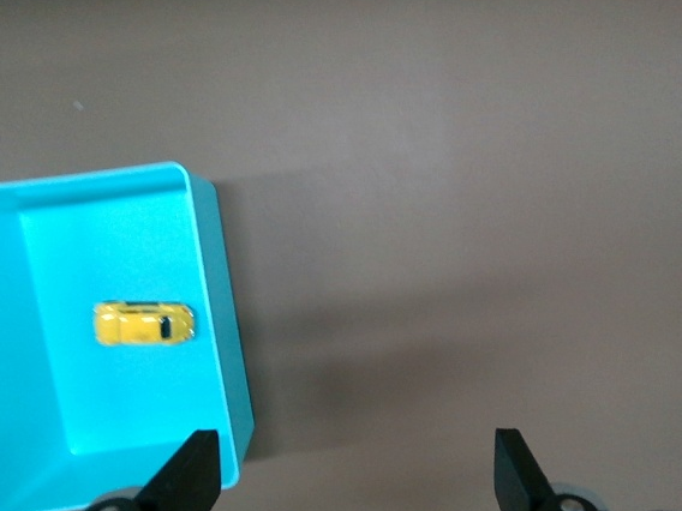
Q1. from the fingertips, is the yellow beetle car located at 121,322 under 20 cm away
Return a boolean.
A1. false

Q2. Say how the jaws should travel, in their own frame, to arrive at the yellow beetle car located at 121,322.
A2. left 27.2 cm, down 3.1 cm, forward 32.3 cm

